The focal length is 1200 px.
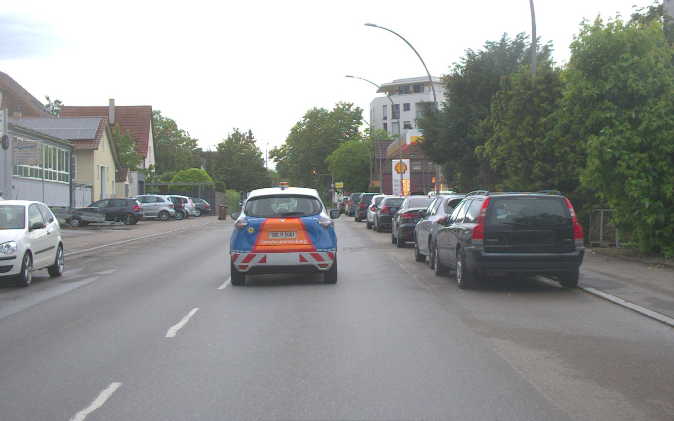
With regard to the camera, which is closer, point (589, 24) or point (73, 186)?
point (589, 24)

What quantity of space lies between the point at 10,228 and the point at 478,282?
8209mm

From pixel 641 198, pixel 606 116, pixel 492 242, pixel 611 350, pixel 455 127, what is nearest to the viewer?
pixel 611 350

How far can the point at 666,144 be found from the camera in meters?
22.5

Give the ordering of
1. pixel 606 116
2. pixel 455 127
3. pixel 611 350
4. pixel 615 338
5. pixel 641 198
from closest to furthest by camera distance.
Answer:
pixel 611 350, pixel 615 338, pixel 606 116, pixel 641 198, pixel 455 127

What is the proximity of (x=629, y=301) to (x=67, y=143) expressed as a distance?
52382 millimetres

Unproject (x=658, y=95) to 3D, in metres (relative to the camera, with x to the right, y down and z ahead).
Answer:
(6.16, -2.09, 22.93)

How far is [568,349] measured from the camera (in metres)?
11.2

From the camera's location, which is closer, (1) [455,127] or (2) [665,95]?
(2) [665,95]

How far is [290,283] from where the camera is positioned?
18934mm

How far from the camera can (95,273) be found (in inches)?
908

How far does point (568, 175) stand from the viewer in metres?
31.9

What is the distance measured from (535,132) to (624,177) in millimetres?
8127

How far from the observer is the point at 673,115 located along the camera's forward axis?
22517 millimetres

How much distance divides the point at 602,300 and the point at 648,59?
8.44 meters

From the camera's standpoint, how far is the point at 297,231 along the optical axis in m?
18.3

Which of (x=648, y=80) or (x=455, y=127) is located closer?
(x=648, y=80)

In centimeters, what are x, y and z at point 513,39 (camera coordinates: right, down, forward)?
(709, -657, 4764)

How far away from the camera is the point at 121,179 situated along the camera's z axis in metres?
79.6

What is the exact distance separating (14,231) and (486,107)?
88.0 feet

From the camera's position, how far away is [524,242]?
17264 millimetres

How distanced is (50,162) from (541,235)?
1812 inches

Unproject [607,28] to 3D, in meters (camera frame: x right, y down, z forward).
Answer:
(5.30, -3.44, 23.42)
